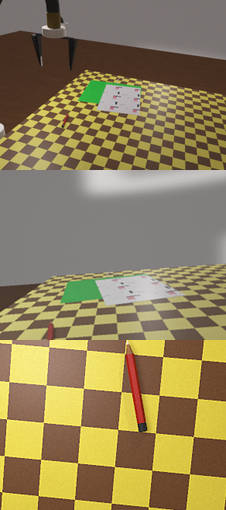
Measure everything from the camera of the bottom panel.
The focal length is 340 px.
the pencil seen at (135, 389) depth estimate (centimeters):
38.5
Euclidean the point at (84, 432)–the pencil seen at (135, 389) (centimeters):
7.8
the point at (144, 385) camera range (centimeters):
39.3
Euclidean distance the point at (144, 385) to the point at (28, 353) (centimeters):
13.9
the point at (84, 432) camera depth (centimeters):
40.4
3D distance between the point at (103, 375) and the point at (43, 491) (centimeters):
15.4
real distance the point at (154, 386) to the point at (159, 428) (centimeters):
4.9
